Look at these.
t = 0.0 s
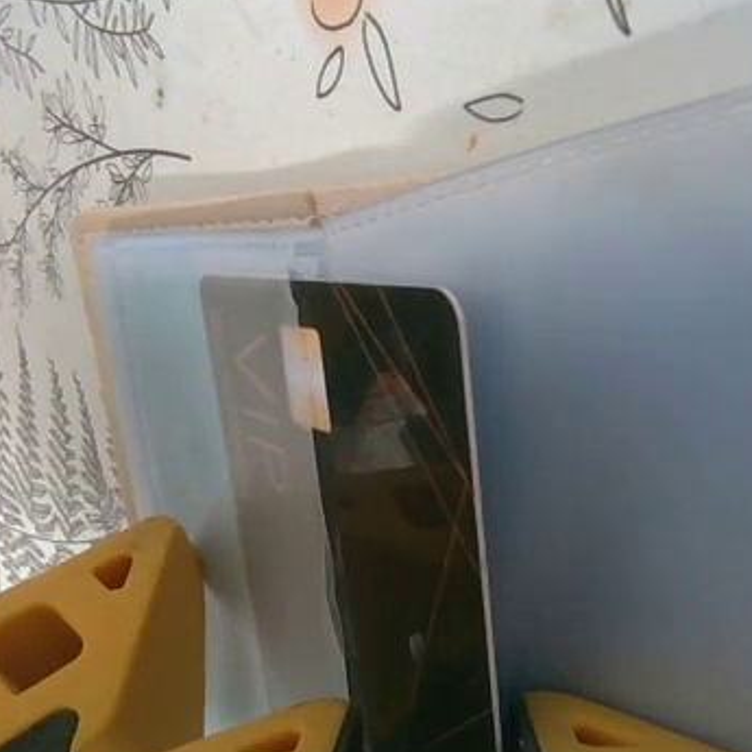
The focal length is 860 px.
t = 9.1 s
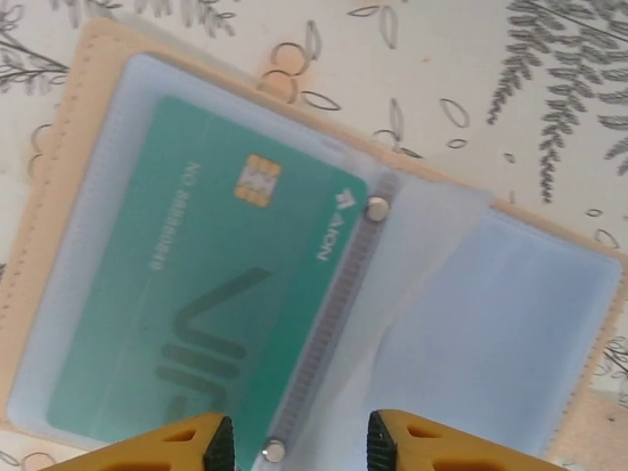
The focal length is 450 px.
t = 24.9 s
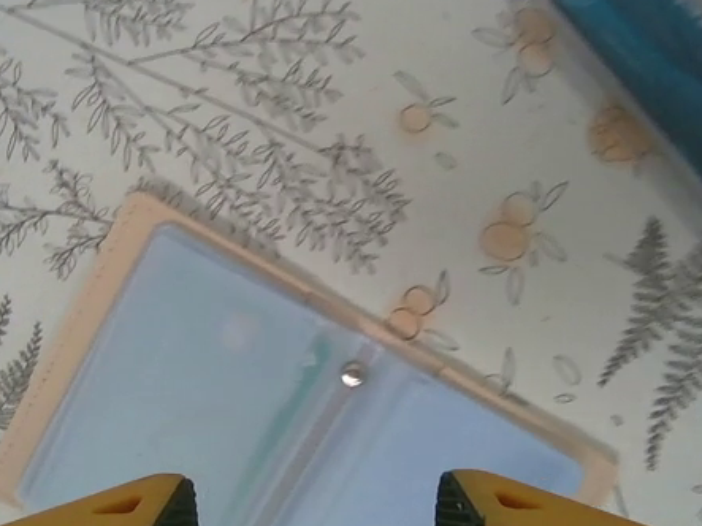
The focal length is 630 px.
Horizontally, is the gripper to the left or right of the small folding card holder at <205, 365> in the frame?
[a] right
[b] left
a
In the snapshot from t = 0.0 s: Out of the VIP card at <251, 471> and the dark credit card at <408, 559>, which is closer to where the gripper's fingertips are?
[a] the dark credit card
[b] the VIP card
a
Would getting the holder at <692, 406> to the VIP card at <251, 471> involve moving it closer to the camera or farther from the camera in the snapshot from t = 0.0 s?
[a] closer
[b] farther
b
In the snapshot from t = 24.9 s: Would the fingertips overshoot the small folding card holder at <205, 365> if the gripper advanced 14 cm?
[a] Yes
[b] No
a
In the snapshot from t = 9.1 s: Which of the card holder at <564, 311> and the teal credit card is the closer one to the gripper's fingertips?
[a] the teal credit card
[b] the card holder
a
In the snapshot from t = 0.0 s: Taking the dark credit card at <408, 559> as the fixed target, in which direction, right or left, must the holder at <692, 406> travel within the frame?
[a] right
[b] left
b
